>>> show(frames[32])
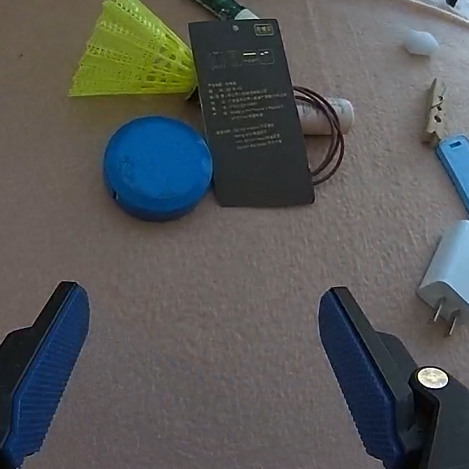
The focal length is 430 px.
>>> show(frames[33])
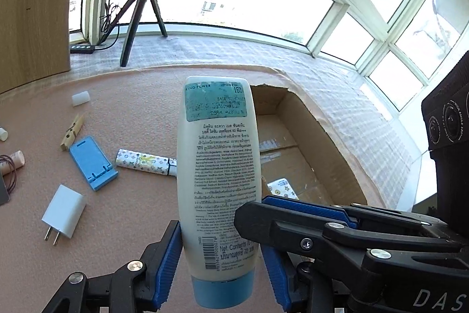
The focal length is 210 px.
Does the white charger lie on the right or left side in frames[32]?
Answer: right
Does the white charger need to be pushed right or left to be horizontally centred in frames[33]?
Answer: right
